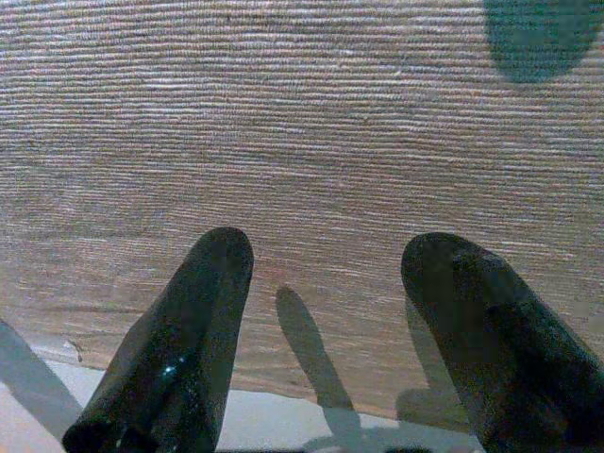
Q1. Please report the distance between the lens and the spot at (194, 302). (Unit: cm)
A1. 6.8 cm

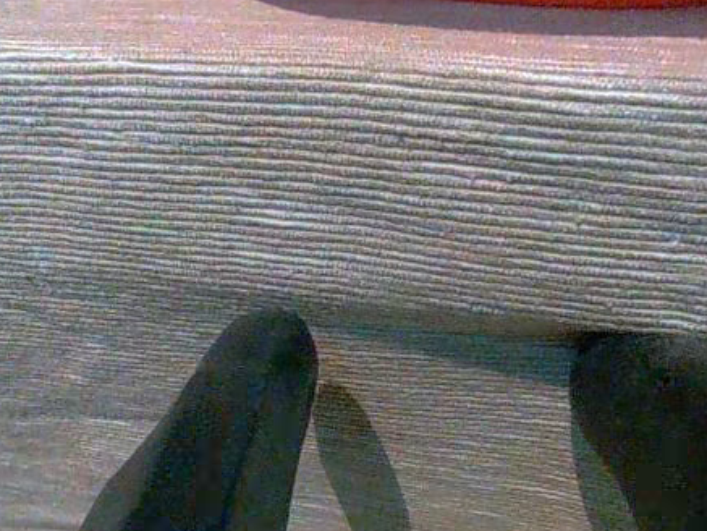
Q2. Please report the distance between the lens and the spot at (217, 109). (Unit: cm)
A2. 9.3 cm

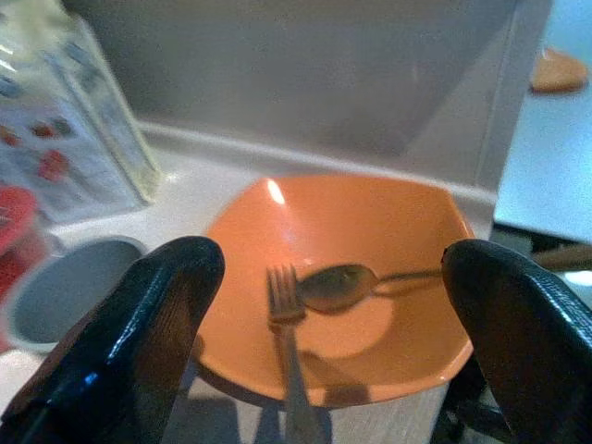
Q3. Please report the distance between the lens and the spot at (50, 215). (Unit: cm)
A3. 38.0 cm

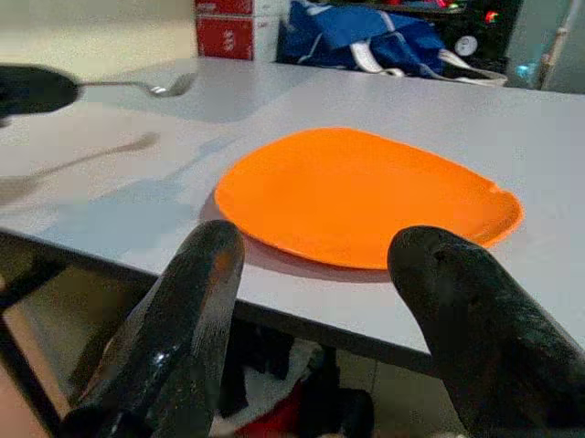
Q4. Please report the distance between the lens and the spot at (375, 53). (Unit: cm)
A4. 83.6 cm

